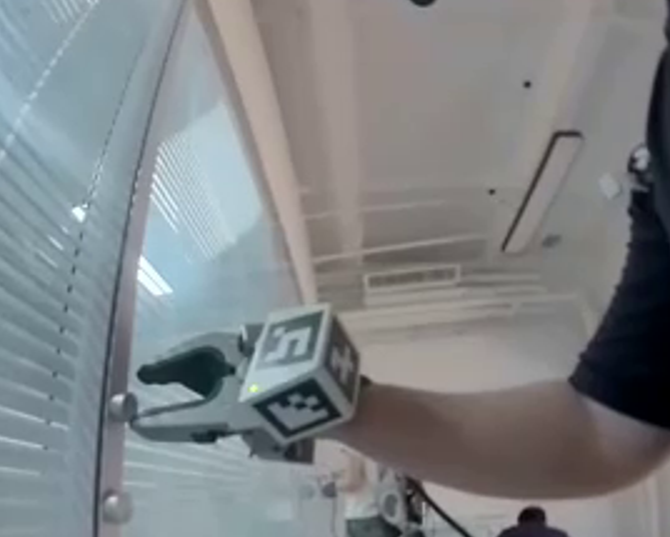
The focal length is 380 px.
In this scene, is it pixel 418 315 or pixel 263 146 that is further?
pixel 418 315

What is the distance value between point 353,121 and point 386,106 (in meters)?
0.26

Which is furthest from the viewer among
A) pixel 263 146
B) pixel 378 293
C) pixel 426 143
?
pixel 378 293

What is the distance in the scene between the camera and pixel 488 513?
9.269 ft

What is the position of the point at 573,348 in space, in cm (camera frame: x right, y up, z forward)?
(260.9, -72.7, 385.7)

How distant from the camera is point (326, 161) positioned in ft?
10.59

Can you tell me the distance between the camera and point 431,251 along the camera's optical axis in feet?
13.61

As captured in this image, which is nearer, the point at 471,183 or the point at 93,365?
the point at 93,365

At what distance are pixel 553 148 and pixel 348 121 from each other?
1.40 metres

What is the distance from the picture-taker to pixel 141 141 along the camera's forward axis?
1.699 feet

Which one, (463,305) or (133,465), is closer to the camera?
(133,465)

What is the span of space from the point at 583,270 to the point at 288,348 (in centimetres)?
465.6

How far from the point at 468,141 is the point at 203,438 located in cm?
332.1

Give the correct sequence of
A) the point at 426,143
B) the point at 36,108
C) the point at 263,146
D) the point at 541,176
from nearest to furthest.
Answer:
the point at 36,108, the point at 263,146, the point at 541,176, the point at 426,143

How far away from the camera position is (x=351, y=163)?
10.635ft

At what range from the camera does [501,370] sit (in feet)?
12.55

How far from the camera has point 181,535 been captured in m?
0.38

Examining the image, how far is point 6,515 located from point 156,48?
74.8 cm

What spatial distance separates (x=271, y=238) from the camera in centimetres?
167.3

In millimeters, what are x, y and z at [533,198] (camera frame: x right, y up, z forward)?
(1395, 533, 2688)

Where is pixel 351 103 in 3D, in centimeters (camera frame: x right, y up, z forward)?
(13.9, 119.6, 280.5)

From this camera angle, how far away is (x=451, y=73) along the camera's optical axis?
8.757 ft

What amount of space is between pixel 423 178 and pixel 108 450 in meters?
3.44
